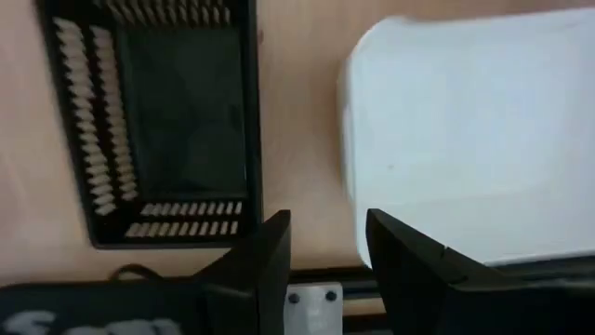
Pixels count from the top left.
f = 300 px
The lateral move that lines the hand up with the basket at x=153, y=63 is 4.5 inches left.
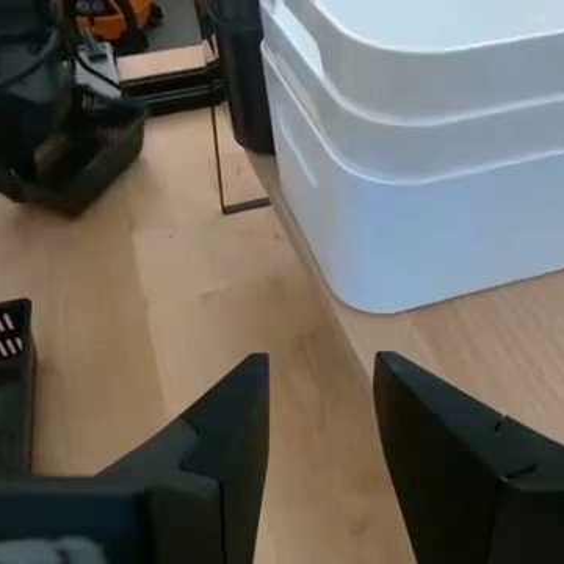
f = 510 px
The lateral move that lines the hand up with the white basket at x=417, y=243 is 1.8 inches right.
